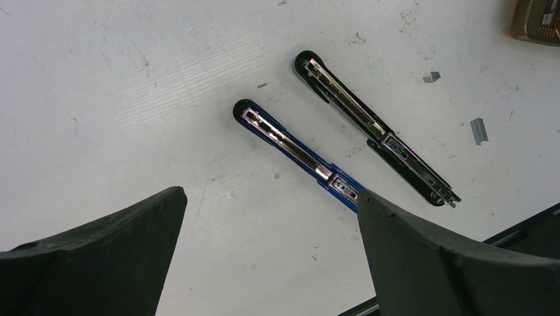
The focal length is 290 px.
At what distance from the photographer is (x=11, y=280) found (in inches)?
2.12

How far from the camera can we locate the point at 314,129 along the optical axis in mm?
358

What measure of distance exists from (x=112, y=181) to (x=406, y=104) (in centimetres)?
36.7

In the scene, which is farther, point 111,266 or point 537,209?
point 537,209

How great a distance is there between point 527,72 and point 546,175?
0.165 m

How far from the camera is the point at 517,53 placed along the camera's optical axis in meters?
0.380

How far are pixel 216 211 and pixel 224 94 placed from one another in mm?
142

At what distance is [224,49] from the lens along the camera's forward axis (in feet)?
1.046

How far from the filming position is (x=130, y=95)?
313 millimetres

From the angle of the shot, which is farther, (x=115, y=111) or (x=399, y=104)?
(x=399, y=104)

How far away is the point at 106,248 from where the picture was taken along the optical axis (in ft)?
0.270

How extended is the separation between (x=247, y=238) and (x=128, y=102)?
8.40 inches

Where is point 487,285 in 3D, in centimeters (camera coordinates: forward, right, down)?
(5.5, 4.0, 2.4)

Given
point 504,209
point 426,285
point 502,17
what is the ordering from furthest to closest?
point 504,209 > point 502,17 > point 426,285

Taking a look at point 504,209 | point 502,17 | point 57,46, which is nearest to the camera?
point 57,46

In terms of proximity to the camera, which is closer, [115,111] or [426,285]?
[426,285]

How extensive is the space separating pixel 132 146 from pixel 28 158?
0.349 ft

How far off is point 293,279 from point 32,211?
0.326 meters

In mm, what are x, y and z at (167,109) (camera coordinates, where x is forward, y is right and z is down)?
(323, -124, -54)

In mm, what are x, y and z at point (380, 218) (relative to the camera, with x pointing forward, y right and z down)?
(113, 39, 24)

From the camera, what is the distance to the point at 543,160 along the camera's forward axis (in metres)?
0.428

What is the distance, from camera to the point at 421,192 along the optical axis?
395 millimetres

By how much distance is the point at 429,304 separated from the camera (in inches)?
2.99
